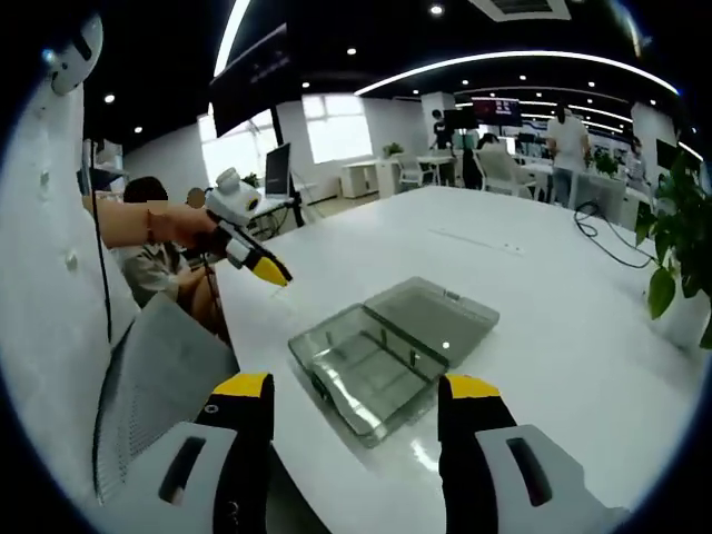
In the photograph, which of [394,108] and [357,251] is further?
[394,108]

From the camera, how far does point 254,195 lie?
0.327 m

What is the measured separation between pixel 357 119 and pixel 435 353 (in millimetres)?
6007

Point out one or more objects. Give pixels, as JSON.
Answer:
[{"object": "clear plastic box", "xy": [378, 356]}]

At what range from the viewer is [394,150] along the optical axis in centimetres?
394.5

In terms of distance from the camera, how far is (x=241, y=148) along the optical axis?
3.928 m

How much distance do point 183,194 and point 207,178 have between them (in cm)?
60.6

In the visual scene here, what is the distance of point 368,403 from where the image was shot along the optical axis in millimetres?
236

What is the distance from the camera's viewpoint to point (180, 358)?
0.740 feet

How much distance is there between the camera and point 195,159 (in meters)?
3.523

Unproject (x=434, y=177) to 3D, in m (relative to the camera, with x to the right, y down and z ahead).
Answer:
(1.239, -1.513, 3.409)

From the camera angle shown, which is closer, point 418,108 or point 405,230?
point 405,230

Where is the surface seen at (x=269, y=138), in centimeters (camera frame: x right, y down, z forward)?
(-182.3, -279.6, 411.9)

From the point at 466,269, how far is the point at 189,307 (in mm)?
1027

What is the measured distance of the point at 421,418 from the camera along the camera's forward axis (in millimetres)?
207

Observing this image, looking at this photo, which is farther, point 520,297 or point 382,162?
point 382,162

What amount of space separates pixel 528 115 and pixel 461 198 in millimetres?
6130

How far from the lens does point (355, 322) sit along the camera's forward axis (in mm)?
334
